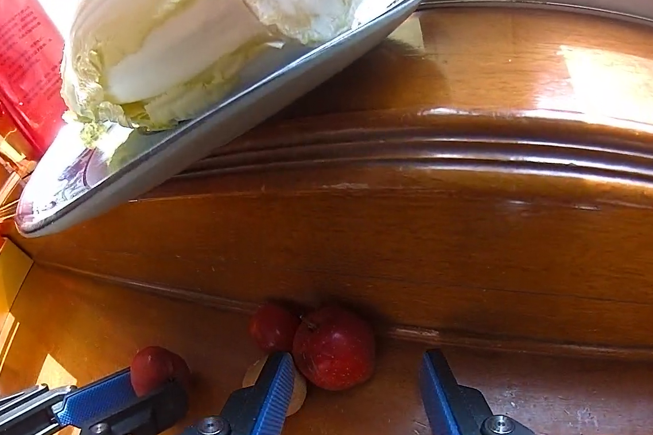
To widen the gap between the darker red apple located at (155, 364) and the dark red apple located at (333, 344) by nudging only the dark red apple located at (333, 344), which side of the dark red apple located at (333, 344) do you touch, left or right, in the camera's view? -> left
Would pulling the dark red apple located at (333, 344) toward the darker red apple located at (155, 364) mean dragging it to the left in the image? -> yes
